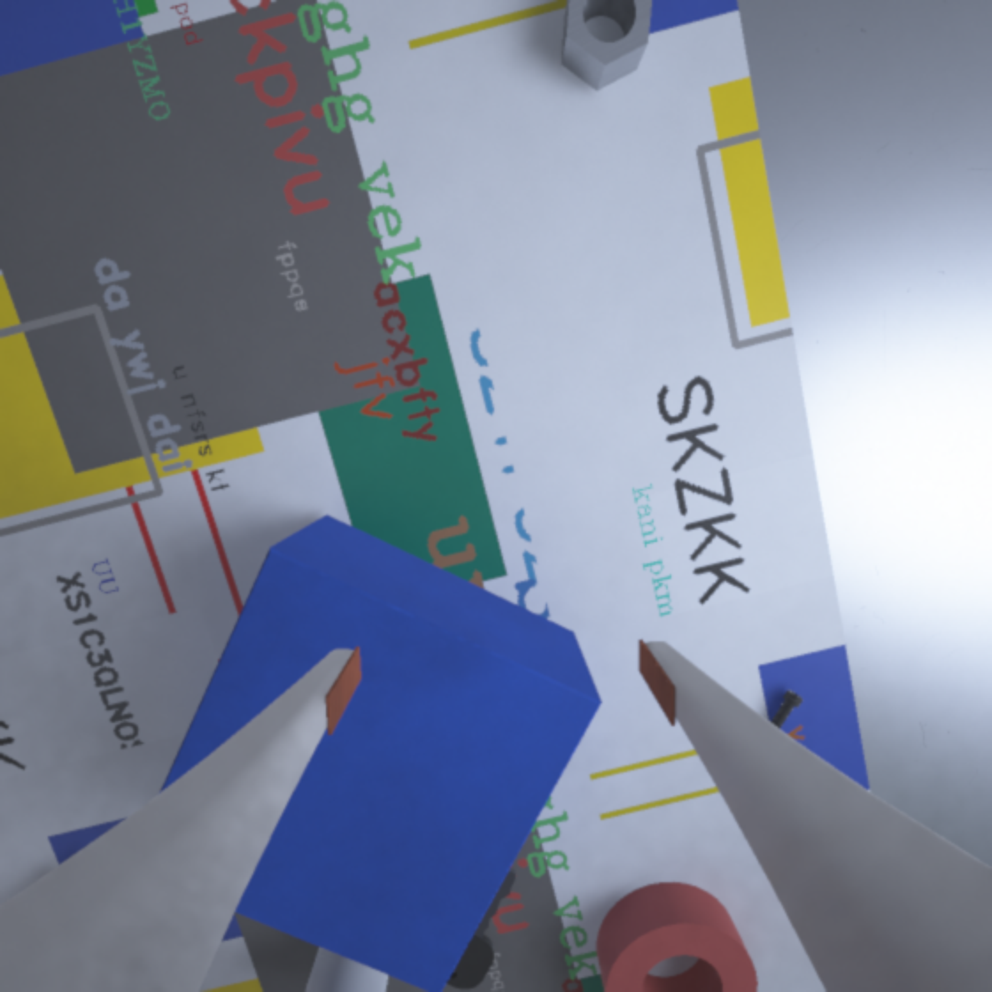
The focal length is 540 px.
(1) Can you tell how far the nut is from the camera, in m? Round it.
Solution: 0.17 meters
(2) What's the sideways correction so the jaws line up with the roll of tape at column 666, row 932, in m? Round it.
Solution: 0.06 meters right
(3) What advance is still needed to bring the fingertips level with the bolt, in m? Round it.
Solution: 0.08 meters
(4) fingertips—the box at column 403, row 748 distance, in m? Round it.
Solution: 0.05 meters
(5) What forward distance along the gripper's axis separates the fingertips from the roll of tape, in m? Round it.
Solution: 0.06 meters
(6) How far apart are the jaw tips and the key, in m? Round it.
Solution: 0.18 meters
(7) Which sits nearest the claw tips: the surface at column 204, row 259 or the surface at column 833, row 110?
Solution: the surface at column 204, row 259
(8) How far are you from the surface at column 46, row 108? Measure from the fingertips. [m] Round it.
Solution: 0.23 meters
